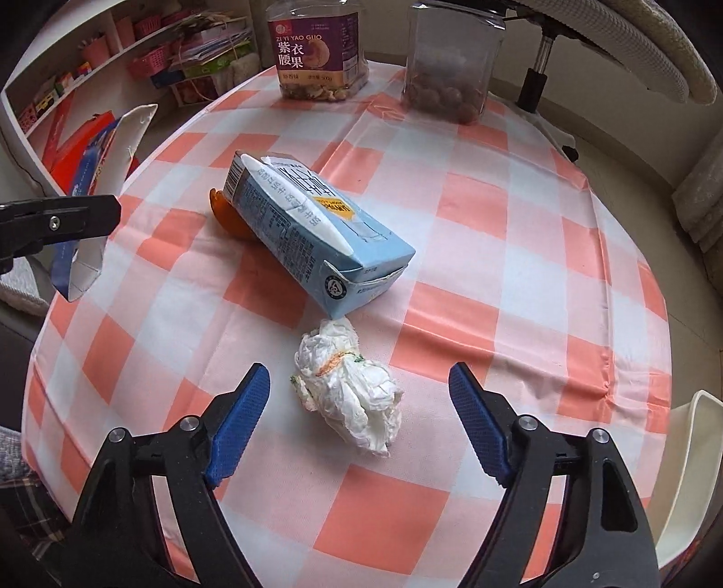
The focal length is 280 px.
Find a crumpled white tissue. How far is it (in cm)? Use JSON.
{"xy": [348, 394], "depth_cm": 10.4}
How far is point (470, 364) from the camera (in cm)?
14.6
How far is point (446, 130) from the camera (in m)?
0.238
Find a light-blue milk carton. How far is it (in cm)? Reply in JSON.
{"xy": [312, 235], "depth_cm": 12.0}
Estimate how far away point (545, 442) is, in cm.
6.0
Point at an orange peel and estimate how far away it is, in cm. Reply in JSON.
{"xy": [226, 217], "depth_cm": 17.3}
